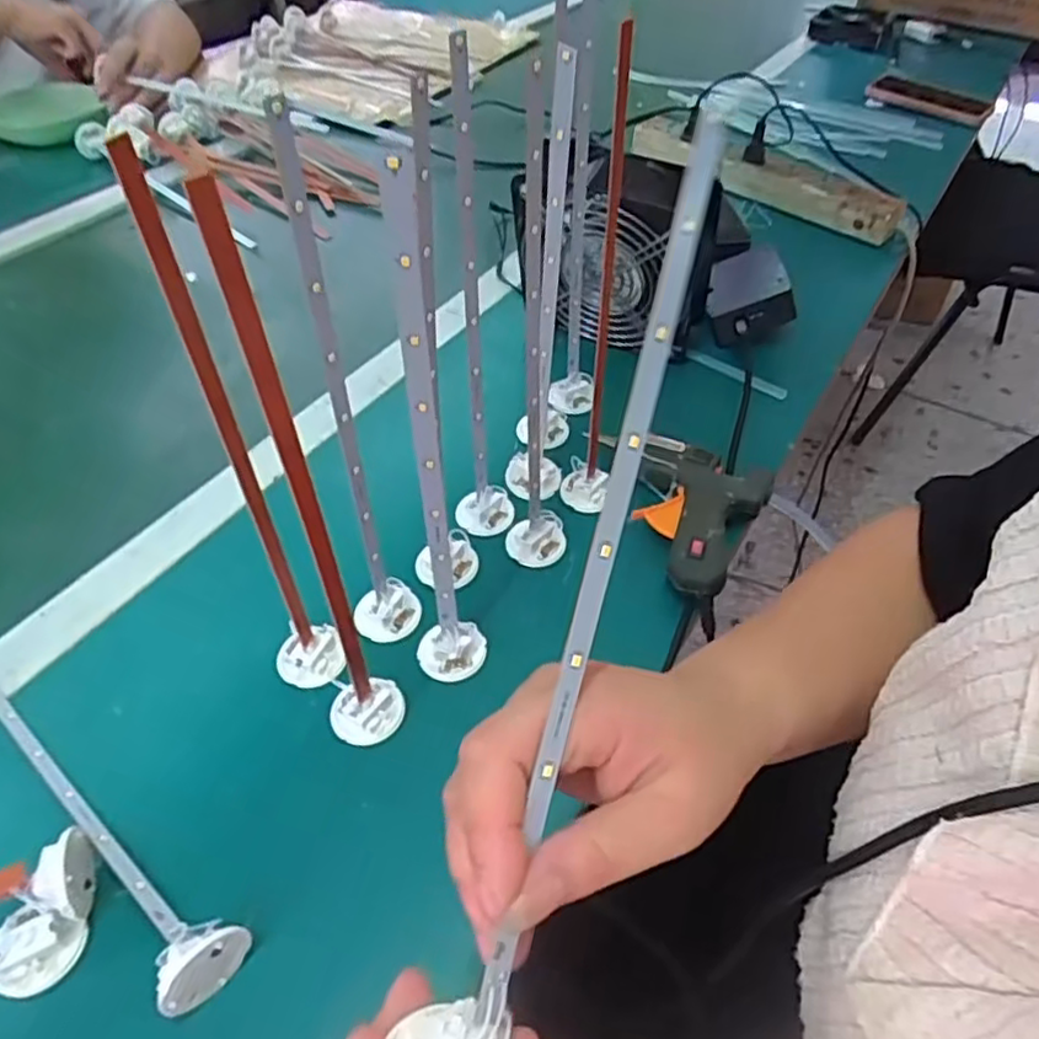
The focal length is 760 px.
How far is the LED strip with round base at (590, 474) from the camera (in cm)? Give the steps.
Opposite edges: (634, 20), (571, 510)
Real size ≈ 28.3 cm
Apparent size = √((634 - 571)² + (510 - 20)²) = 494 px
Depth = focal length × real size / apparent size = 760 × 28.3 / 494 = 43.5 cm
